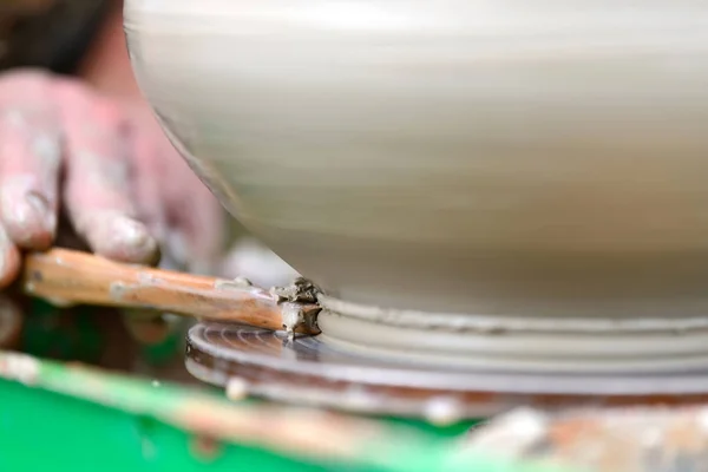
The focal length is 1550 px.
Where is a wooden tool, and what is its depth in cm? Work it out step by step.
Location: (152, 289)
Opposite edges: (23, 268), (315, 313)
Span in the image = √((315 − 23)² + (313 − 268)²) = 295 px
Actual span ≈ 12.0 cm
Distance from the camera = focal length × actual span ÷ span in the image = 1550 × 12.0 ÷ 295 = 63.1 cm
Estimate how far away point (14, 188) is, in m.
0.702
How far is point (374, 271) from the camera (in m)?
0.509
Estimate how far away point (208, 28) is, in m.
0.500
